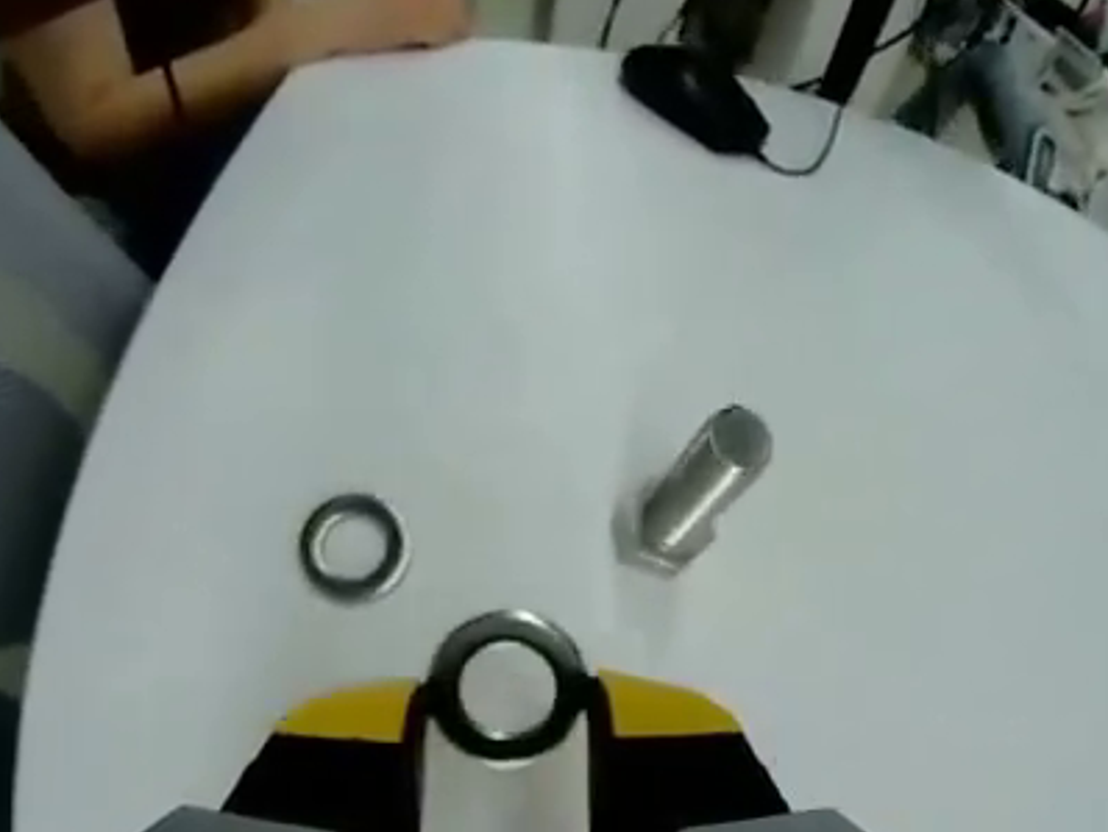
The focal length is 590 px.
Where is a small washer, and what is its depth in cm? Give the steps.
Location: (357, 505)
Edges: (301, 565), (402, 531)
Apparent span = √((402 - 301)² + (565 - 531)²) = 107 px
Real span ≈ 3.5 cm
Depth = focal length × real span / apparent span = 590 × 3.5 / 107 = 19.3 cm
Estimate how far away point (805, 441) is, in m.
0.209
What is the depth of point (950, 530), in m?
0.190
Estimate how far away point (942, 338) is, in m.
0.244
